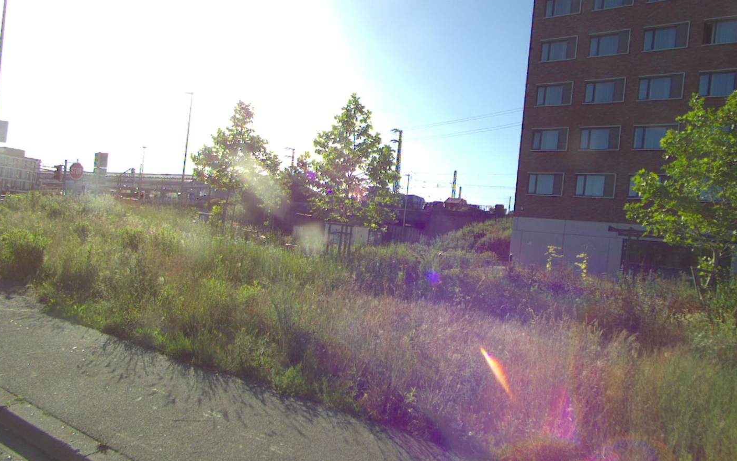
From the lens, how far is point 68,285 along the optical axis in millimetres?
8034

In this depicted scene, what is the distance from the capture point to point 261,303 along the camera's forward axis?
673cm

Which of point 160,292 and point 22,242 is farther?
point 22,242

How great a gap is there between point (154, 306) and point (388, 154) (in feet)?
35.5

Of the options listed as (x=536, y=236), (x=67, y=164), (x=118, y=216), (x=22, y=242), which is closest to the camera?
(x=22, y=242)

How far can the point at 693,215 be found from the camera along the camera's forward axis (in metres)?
10.5

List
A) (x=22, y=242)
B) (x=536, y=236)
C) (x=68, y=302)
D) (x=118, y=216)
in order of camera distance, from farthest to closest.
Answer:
(x=536, y=236)
(x=118, y=216)
(x=22, y=242)
(x=68, y=302)

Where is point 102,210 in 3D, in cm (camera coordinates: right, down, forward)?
(-1035, -74, 2019)

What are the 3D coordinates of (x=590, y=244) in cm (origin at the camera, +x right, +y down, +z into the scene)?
(1459, 88, 3381)

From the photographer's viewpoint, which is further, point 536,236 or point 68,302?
point 536,236

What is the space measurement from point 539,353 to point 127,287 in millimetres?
5592

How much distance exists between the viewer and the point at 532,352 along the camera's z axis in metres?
5.08

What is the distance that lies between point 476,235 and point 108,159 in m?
32.9

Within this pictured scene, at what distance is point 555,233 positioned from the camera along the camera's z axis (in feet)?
115

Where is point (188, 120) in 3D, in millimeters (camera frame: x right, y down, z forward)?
(-11422, -6754, 33079)

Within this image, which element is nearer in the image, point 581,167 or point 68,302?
point 68,302

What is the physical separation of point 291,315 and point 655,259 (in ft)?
105

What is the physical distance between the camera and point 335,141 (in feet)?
54.9

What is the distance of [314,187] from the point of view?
16.2 m

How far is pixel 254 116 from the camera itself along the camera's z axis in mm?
24887

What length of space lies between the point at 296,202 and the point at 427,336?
66862 mm

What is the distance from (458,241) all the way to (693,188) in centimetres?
3883

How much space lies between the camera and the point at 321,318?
6.86 m
